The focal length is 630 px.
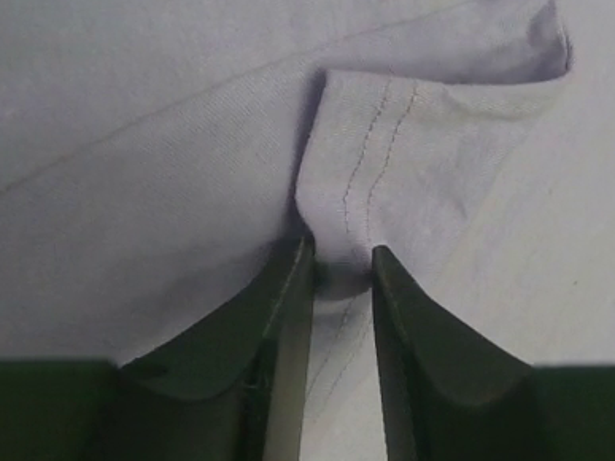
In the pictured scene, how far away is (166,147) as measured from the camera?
12.9 centimetres

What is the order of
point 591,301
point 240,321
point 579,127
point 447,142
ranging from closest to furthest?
1. point 240,321
2. point 447,142
3. point 579,127
4. point 591,301

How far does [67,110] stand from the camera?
4.51 inches

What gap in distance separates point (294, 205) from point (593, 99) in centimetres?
12.3

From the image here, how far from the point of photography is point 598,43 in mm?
196

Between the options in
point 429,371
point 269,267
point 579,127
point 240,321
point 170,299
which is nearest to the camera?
point 429,371

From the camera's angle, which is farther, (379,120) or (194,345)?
(379,120)

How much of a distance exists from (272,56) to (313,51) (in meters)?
0.010

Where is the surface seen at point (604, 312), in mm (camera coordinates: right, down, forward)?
(146, 40, 300)

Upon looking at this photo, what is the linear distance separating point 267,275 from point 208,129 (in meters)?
0.036

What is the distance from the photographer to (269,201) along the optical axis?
150 mm

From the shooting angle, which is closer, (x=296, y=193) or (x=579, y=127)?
(x=296, y=193)

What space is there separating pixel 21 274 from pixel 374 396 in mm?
127

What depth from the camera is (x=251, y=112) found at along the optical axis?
13.5cm

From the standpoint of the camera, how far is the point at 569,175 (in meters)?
0.224

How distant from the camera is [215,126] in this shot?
0.432ft

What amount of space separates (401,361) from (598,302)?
9.68 inches

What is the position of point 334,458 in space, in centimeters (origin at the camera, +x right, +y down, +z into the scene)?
(1.0, 7.8, 21.9)

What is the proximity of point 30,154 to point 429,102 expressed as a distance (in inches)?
3.66

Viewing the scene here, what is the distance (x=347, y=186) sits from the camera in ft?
0.517

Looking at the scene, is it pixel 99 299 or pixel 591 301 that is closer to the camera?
pixel 99 299

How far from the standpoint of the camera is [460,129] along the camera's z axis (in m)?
0.168

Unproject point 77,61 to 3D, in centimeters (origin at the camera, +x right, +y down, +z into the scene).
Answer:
(-4.1, -3.0, 11.1)
